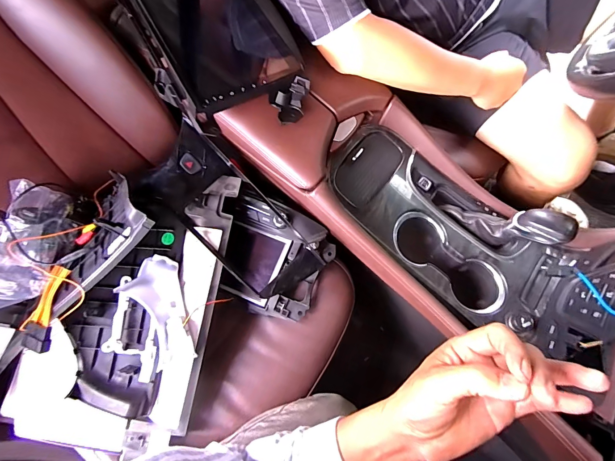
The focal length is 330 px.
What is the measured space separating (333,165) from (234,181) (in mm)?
165

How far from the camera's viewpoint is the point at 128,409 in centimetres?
44.7

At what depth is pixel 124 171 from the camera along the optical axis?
1.892 feet

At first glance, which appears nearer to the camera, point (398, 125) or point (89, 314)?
point (89, 314)

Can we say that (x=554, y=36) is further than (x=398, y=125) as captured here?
Yes

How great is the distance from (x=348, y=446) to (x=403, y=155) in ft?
1.493

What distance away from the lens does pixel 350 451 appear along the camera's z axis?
0.298 metres

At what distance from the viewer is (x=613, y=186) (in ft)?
3.525

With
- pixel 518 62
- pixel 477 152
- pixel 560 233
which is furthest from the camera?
pixel 477 152

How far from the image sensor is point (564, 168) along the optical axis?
591 millimetres

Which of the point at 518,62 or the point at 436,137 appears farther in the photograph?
the point at 436,137

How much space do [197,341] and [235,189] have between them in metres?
0.242

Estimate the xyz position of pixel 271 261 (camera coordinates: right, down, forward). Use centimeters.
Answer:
(-6.3, 5.5, 57.0)

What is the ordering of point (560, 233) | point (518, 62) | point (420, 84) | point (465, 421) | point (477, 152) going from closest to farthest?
point (465, 421) < point (560, 233) < point (420, 84) < point (518, 62) < point (477, 152)

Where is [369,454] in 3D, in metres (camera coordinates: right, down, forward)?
(0.055, 0.197, 0.287)

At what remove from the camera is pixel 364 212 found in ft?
1.771

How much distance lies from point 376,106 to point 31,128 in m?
0.523

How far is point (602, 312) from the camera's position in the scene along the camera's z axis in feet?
1.384

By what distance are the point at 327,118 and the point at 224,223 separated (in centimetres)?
23.1

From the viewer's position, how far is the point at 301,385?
1.765ft

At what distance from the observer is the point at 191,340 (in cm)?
47.7

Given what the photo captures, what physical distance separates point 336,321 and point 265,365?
0.456ft

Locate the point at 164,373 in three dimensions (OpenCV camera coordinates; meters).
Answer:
(-0.210, 0.209, 0.477)
